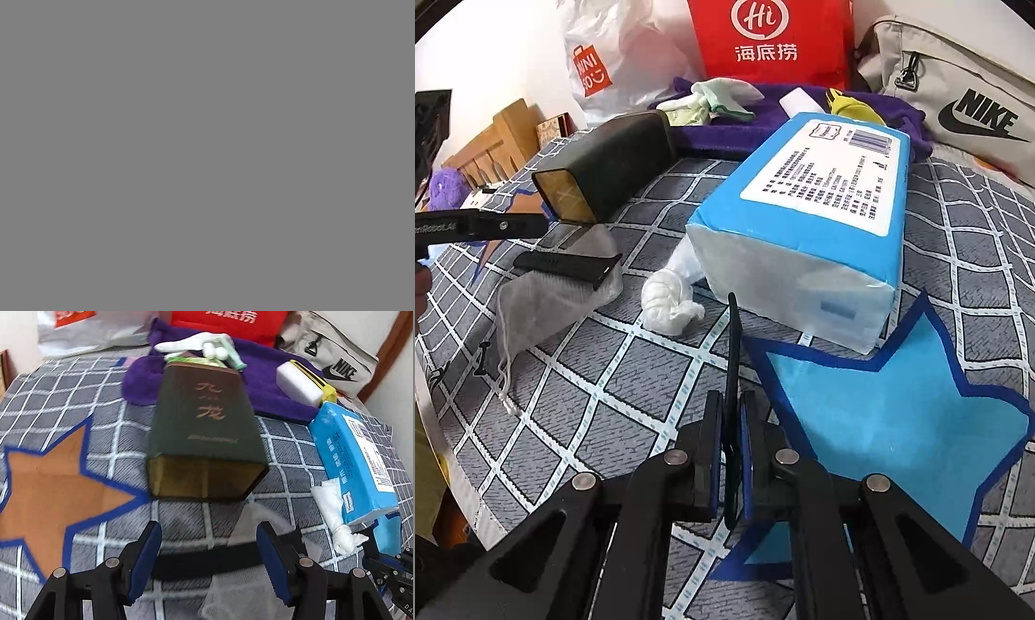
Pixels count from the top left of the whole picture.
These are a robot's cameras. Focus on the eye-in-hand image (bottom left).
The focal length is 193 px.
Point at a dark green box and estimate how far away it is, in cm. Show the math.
Position in the image: (202, 421)
Edges: (149, 430), (260, 434)
Apparent size = √((260 - 149)² + (434 - 430)²) = 111 px
Real size ≈ 7.4 cm
Depth = focal length · real size / apparent size = 193 · 7.4 / 111 = 12.9 cm
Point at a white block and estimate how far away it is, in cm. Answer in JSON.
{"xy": [300, 383], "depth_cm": 23.9}
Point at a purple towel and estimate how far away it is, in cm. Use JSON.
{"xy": [261, 377], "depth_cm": 29.8}
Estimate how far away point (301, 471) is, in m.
0.20
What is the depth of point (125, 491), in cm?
14.8
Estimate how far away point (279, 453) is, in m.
0.21
